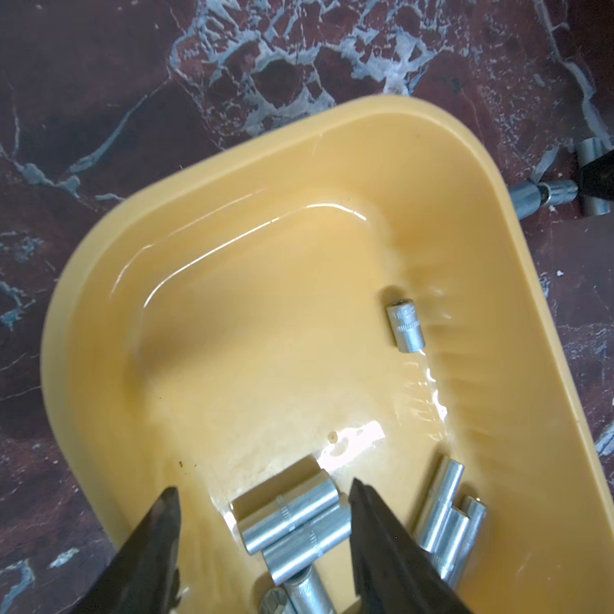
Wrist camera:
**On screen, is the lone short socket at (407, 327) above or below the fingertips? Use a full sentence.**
The lone short socket at (407, 327) appears above the fingertips in the picture.

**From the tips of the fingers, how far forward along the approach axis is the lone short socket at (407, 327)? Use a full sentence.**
Looking down the gripper's axis, the fingertips are behind the lone short socket at (407, 327) by 91 mm.

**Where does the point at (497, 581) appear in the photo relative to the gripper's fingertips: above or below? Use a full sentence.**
The point at (497, 581) appears below the gripper's fingertips in the photo.

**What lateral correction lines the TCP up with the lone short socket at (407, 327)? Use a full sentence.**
The left-right offset of the lone short socket at (407, 327) with respect to the end effector is 72 mm to the right.

